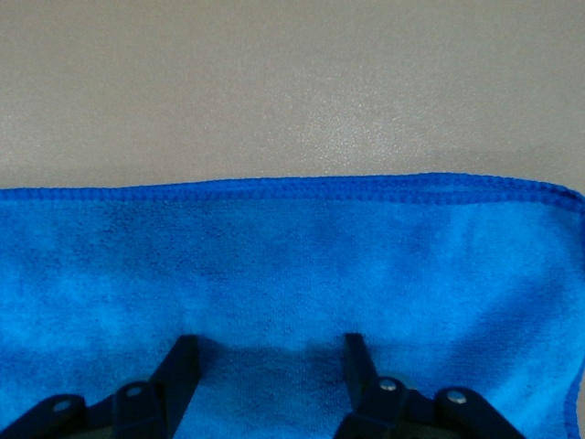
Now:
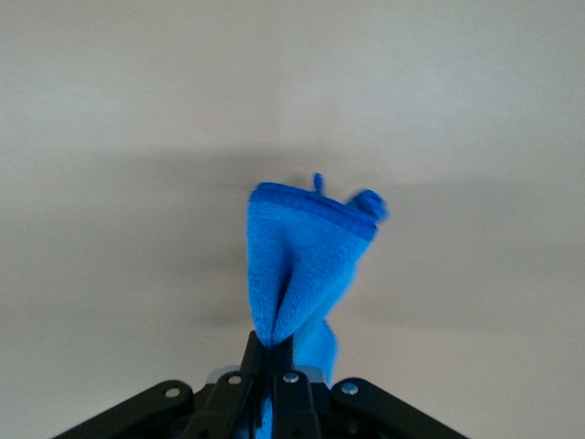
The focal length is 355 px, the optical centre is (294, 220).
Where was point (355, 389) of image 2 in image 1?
on the gripper
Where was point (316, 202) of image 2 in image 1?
moved
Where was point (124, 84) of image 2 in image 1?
out of view
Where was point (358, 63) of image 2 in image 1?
out of view
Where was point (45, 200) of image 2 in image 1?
out of view
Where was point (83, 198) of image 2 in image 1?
out of view
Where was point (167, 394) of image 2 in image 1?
on the gripper
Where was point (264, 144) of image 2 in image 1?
out of view
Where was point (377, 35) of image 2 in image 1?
out of view
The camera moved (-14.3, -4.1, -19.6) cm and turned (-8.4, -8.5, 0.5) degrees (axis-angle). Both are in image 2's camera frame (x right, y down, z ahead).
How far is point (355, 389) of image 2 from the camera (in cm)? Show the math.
Same point in image 1: it moves with the camera, so can't triangulate
Depth by eye ~ 10.8 cm
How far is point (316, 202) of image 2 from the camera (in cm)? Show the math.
Same point in image 1: it moved, so can't triangulate
Depth by eye ~ 15.0 cm
